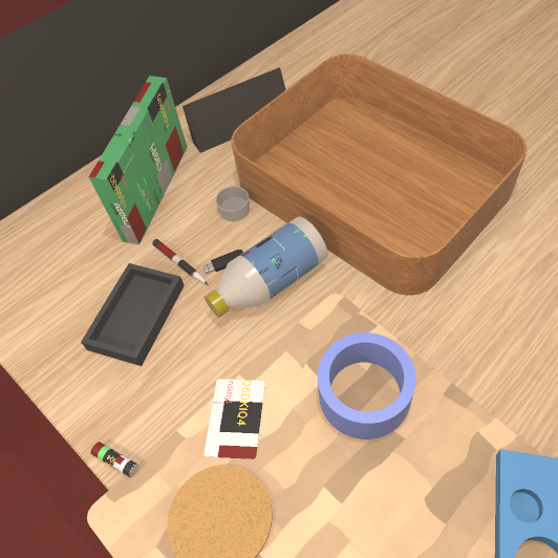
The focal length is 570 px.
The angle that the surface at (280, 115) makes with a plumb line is 0°.
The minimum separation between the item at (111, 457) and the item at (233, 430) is 0.065 m.
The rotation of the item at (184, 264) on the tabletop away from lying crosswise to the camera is 44°.
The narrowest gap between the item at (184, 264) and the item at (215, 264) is 0.006 m.
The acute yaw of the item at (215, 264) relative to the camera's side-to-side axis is 24°.
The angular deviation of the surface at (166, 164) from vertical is 0°.
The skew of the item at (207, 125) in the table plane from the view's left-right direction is 29°.
